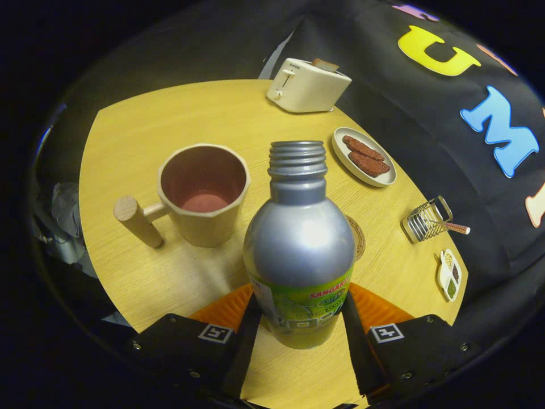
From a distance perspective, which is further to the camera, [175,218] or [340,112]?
[340,112]

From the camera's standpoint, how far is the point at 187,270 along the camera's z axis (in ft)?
0.606

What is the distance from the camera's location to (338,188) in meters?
0.321

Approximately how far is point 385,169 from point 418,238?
0.196 meters

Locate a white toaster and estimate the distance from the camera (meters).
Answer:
(306, 85), 0.341 meters

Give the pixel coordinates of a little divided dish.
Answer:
(450, 275)

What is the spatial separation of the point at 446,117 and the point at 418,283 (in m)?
0.597

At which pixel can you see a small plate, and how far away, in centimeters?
(363,156), 37.5 centimeters

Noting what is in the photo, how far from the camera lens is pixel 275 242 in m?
0.079

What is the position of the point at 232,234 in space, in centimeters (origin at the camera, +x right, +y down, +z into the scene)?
(-4.9, 4.1, 21.7)

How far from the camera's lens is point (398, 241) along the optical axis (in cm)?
28.6

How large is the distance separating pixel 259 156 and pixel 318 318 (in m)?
0.286

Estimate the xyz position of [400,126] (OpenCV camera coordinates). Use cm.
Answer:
(43.6, -32.9, 49.0)

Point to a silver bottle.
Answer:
(300, 244)

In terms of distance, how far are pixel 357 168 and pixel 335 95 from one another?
0.988 feet

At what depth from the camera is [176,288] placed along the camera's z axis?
0.557 ft

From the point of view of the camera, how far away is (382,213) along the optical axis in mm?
313

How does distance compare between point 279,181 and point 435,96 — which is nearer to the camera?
point 279,181

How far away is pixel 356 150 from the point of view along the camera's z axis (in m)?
0.382

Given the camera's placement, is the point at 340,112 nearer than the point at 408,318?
No

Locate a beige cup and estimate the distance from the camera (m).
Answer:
[202, 196], 0.223 m

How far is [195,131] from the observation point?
312mm

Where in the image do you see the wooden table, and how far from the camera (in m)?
(163, 125), 0.310 m
